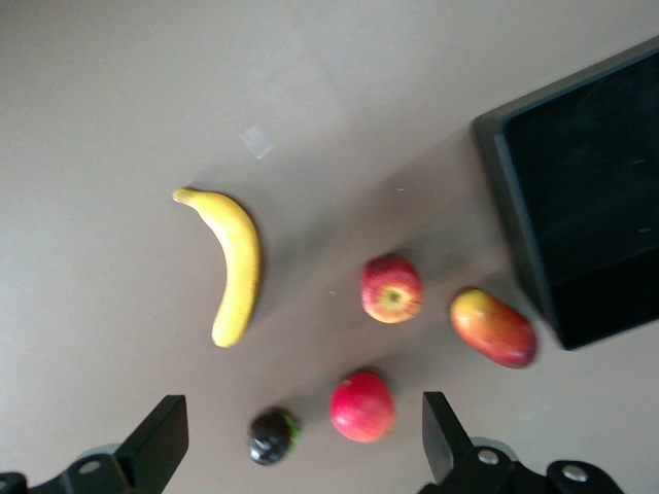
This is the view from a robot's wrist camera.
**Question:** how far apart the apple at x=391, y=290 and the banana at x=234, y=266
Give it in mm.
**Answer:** 169 millimetres.

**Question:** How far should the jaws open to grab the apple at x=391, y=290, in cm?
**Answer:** 6.4 centimetres.

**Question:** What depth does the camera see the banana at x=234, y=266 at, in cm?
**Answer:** 42.9 centimetres.

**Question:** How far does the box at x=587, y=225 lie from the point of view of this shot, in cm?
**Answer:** 44.6 centimetres.

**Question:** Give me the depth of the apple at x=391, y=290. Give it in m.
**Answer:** 0.409 metres.

